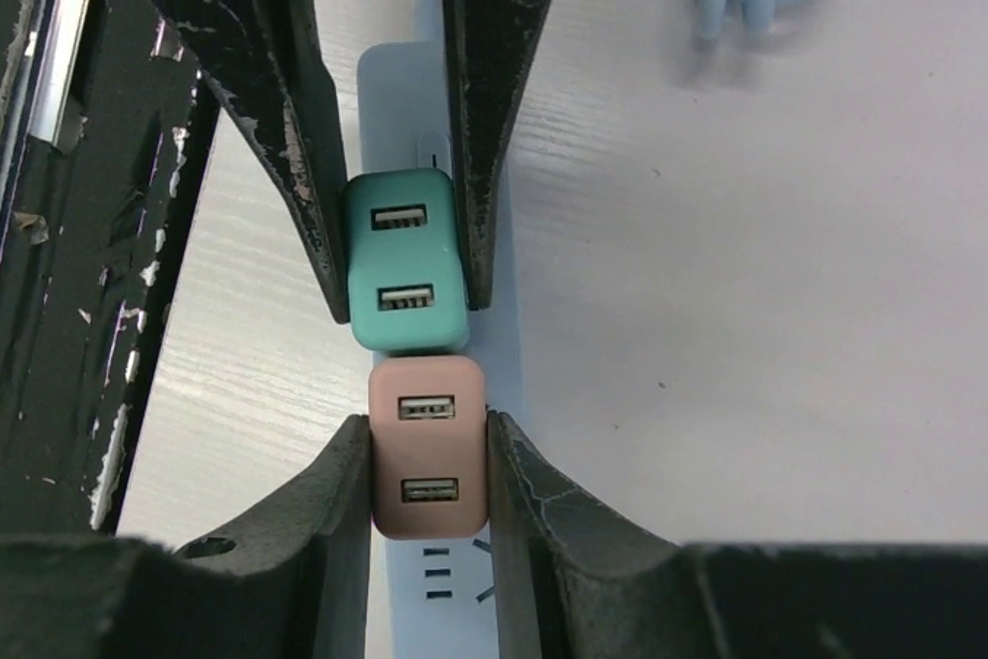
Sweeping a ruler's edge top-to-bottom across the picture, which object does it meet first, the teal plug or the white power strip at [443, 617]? The teal plug.
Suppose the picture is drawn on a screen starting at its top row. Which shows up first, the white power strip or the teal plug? The teal plug.
